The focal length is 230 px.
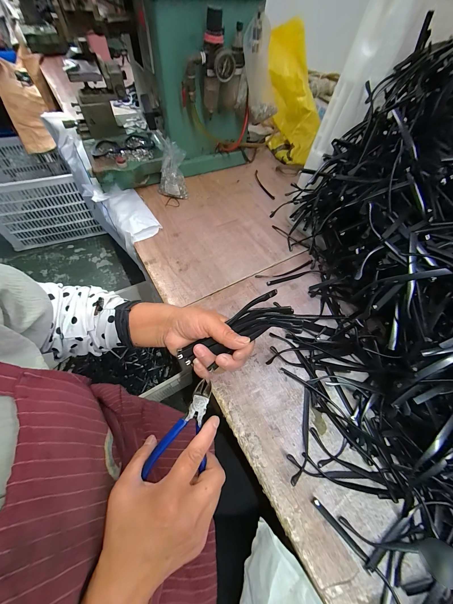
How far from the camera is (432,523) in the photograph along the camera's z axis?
0.271 m

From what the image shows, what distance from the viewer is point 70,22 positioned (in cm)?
45.8

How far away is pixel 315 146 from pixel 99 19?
531 millimetres

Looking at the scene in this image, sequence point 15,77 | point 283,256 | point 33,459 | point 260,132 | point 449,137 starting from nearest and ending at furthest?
point 33,459, point 449,137, point 283,256, point 260,132, point 15,77

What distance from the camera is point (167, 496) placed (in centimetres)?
19.2

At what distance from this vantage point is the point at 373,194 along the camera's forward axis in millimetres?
344

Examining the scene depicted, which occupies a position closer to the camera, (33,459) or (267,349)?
(33,459)

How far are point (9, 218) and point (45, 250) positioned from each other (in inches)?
8.96

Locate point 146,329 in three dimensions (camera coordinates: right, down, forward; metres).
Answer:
(-0.103, 0.036, 0.291)

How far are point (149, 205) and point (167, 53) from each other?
29.4 cm

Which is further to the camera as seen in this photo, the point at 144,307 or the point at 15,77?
the point at 15,77

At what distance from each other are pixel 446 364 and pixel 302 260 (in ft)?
0.998

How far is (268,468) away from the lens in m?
0.306

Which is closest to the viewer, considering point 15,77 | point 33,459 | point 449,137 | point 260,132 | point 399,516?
point 33,459

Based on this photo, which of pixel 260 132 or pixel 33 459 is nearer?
pixel 33 459

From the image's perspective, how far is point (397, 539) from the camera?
0.273 metres

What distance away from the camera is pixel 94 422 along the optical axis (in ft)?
0.798

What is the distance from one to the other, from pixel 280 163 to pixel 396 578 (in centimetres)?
87.0

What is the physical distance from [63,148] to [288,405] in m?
1.028

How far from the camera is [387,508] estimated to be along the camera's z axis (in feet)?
0.967

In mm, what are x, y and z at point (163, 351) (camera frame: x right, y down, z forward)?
(-298, 235, 1069)

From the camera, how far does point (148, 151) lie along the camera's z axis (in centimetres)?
57.9

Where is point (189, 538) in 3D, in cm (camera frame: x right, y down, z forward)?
(-3.2, 20.3, 19.4)
